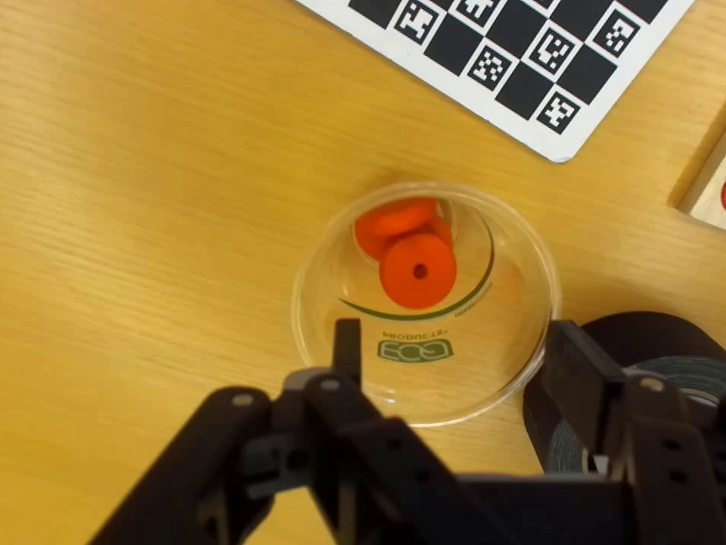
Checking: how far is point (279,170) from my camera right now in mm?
Depth: 284 mm.
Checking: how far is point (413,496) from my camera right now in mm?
Depth: 82 mm.
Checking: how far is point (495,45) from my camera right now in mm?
Depth: 253 mm.
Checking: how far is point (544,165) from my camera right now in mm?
Depth: 283 mm.
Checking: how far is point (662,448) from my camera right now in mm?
Depth: 95 mm.
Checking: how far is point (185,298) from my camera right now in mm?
Depth: 313 mm.
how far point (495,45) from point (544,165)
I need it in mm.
Around 66 mm.
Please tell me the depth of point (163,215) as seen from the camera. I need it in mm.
Around 294 mm.
